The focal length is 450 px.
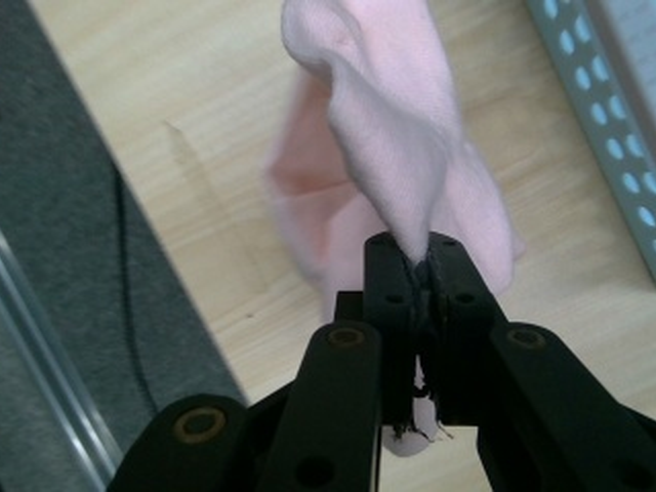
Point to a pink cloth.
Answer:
(388, 132)

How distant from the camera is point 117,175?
87.8cm

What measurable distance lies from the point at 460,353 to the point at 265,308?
15.0 centimetres

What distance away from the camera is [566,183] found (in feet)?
0.621

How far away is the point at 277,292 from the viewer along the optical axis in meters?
0.215

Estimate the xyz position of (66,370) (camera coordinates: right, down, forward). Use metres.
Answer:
(-0.524, 0.251, 0.949)

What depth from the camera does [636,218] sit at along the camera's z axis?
0.173 metres

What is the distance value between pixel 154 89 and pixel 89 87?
0.031m

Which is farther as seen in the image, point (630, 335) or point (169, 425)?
point (630, 335)

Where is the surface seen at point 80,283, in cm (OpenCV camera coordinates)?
(-48.1, 7.5, 91.9)

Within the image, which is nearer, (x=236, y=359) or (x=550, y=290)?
(x=550, y=290)

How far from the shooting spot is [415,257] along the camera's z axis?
0.343 ft

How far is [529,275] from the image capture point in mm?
197

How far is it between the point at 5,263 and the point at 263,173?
3.103ft

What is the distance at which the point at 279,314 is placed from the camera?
21.7 cm

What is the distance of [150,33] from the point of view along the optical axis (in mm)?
208

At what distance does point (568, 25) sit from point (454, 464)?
0.655ft

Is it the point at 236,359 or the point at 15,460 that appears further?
the point at 15,460
